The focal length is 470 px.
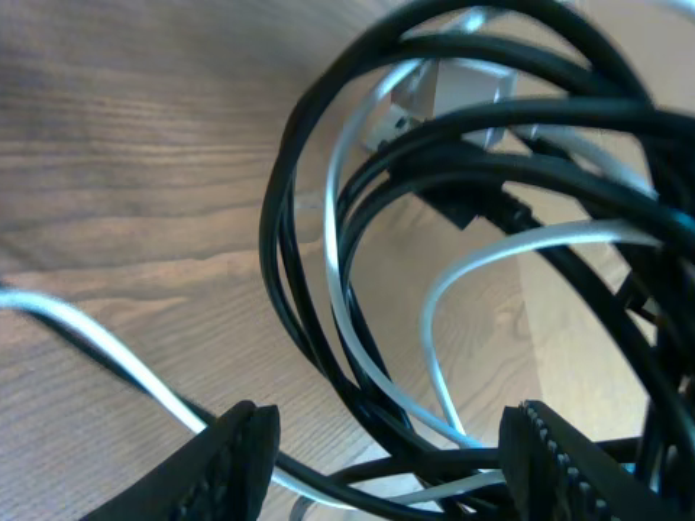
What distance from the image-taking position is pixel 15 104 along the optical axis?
221 mm

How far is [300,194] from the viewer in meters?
0.366

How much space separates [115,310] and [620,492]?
23.9cm

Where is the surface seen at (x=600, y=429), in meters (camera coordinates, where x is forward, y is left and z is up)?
(0.788, -0.447, -0.299)

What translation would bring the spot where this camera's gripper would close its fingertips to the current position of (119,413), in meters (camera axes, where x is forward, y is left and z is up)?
(0.143, 0.118, -0.040)

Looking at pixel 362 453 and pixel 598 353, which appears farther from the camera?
pixel 598 353

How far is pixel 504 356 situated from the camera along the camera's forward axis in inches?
27.19

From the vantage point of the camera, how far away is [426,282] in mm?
516

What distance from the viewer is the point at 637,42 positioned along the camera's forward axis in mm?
629

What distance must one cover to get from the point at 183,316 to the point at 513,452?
0.221m

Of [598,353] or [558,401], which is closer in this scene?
[598,353]

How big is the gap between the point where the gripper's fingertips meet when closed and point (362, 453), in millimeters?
312

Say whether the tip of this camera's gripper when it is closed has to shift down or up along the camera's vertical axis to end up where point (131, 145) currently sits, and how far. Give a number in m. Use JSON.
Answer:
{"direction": "up", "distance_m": 0.095}

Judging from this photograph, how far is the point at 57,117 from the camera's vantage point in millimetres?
234

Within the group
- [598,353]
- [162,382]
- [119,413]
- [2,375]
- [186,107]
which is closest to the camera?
[2,375]

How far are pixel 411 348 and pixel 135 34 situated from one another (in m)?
0.346

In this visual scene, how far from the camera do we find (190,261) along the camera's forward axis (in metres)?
0.282

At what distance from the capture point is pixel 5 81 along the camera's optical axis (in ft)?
0.721

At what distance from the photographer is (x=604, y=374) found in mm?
759

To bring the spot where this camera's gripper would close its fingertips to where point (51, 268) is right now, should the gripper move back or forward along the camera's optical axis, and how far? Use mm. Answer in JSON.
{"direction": "forward", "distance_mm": 129}

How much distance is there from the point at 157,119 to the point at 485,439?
527 mm

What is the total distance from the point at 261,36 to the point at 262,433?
13.15 inches

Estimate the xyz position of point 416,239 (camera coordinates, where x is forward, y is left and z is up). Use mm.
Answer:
(511, -76, 23)

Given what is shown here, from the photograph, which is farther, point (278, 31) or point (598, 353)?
point (598, 353)

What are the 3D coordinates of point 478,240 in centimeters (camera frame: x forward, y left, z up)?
(66.6, -19.0, 2.8)

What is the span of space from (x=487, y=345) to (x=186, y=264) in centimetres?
47.7

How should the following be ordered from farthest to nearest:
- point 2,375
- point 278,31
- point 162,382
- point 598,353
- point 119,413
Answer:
point 598,353
point 278,31
point 162,382
point 119,413
point 2,375
